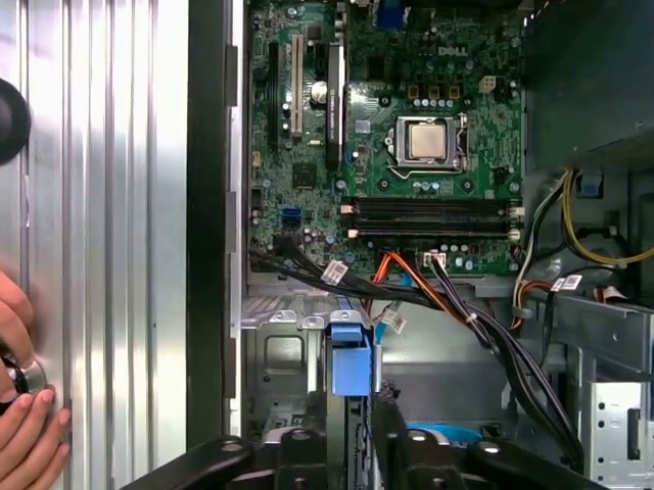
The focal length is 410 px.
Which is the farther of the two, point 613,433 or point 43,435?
point 43,435

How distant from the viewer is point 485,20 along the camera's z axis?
0.36 meters

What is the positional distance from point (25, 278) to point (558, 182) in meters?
0.50

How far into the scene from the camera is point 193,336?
203 mm

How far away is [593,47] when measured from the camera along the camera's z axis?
0.28 metres

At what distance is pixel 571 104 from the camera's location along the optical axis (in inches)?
11.99

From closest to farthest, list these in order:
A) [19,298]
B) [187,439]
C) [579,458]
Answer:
[187,439]
[579,458]
[19,298]

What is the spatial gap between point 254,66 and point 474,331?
0.29m

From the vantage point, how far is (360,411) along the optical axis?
22.8 cm

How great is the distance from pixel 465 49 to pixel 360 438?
13.18 inches

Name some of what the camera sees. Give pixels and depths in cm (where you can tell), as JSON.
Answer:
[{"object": "bundled cables", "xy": [450, 305]}, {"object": "disk", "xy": [347, 352], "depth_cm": 22.2}]

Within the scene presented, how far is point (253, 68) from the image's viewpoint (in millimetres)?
359

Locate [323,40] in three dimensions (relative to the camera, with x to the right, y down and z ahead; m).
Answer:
(-0.003, -0.186, 0.357)

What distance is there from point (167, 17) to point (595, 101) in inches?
14.55

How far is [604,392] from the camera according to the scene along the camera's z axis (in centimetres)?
21.9

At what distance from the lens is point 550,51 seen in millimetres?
335

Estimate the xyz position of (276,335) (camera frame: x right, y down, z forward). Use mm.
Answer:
(-47, 80, 375)

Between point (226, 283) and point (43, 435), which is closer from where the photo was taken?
point (226, 283)
